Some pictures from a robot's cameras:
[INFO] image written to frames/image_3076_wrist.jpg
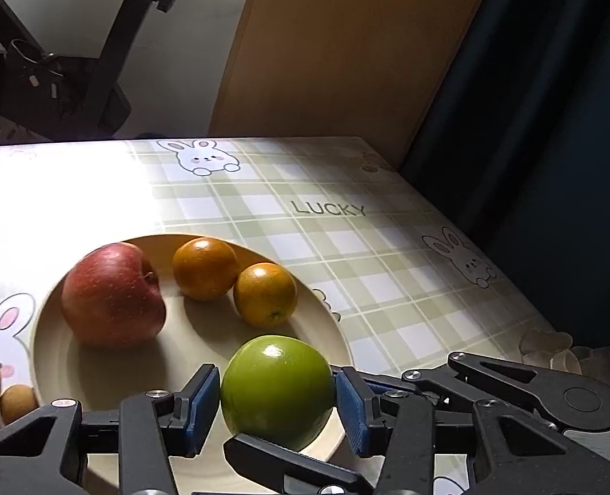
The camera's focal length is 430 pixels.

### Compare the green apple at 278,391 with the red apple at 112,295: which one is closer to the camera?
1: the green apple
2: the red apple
1

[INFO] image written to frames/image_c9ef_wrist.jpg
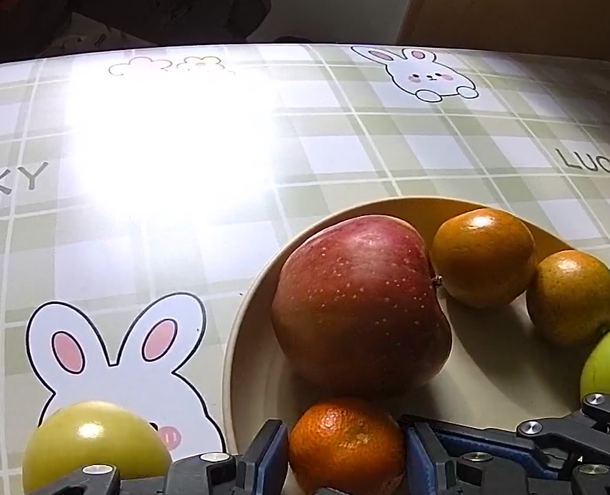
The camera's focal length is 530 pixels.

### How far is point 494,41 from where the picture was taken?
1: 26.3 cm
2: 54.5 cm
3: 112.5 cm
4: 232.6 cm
2

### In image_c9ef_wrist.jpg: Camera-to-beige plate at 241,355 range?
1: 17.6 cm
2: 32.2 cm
1

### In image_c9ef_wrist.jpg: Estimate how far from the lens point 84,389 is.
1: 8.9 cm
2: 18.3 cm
2

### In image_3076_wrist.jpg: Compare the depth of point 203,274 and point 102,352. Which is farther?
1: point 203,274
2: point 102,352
1

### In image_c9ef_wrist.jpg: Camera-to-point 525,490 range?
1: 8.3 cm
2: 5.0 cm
1

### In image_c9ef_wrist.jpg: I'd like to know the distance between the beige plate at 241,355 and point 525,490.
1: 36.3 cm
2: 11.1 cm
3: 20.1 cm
2

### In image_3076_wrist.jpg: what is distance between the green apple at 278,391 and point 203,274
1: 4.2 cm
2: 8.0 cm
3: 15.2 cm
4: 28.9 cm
3

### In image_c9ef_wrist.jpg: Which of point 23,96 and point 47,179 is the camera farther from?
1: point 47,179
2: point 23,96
2

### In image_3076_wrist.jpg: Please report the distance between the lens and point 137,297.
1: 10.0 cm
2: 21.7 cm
2

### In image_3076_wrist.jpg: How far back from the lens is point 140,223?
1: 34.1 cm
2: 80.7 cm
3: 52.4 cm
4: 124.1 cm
1

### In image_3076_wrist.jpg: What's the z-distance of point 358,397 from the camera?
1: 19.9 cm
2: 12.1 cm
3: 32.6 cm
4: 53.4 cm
2

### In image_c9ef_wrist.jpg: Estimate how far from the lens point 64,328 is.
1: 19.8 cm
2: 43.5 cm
1

